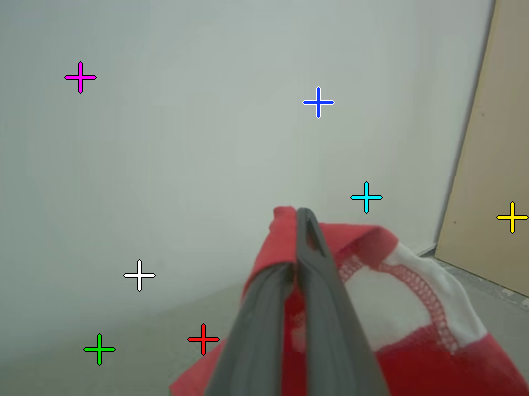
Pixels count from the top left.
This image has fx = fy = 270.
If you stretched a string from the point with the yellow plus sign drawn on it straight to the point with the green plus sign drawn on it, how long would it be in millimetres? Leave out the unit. 1250
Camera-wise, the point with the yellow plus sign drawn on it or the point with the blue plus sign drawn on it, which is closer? point with the blue plus sign drawn on it
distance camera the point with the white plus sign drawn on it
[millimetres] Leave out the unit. 489
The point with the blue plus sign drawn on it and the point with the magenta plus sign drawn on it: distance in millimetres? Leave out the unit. 450
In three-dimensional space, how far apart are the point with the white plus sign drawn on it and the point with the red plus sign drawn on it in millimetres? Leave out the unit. 217
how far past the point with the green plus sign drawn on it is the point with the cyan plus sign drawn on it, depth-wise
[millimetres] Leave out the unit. 471
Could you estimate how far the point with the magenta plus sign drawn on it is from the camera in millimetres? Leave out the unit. 391
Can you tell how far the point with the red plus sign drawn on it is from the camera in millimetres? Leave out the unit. 333
